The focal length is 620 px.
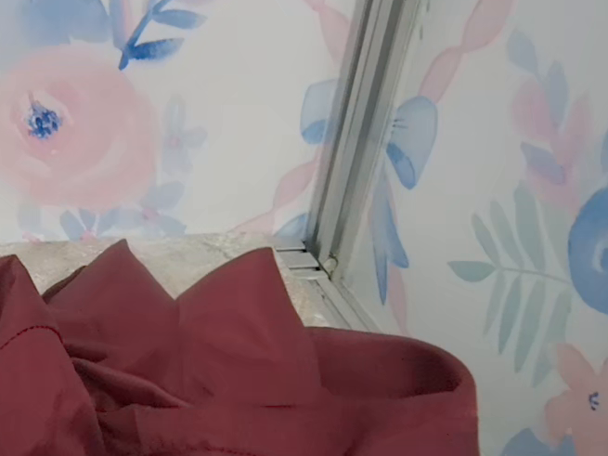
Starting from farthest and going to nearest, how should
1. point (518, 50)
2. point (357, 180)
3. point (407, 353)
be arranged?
point (357, 180)
point (518, 50)
point (407, 353)

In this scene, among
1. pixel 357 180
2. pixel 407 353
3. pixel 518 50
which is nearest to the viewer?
pixel 407 353

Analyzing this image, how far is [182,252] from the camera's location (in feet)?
1.665

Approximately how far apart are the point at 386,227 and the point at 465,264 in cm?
9.8

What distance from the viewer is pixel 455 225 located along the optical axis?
19.06 inches

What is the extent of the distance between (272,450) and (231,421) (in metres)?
0.019

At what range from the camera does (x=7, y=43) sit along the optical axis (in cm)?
44.0

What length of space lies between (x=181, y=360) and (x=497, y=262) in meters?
0.268

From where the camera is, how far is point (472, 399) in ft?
0.876

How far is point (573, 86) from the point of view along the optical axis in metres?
0.403

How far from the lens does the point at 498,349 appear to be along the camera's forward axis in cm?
44.5

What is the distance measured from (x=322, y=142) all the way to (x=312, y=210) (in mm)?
58

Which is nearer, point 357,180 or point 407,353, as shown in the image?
point 407,353

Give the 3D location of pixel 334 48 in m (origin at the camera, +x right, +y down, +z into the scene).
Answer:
(0.016, -0.130, 0.550)

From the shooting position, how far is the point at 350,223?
59.0cm

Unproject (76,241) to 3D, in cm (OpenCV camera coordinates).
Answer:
(-18.8, 0.8, 49.4)

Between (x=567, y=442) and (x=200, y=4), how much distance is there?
366 millimetres

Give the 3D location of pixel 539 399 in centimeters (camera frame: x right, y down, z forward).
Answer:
(13.5, 9.9, 41.3)

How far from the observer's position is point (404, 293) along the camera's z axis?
53.4cm

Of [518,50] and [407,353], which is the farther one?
[518,50]

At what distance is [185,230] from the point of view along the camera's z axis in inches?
22.19

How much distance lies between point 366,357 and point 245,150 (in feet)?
0.886
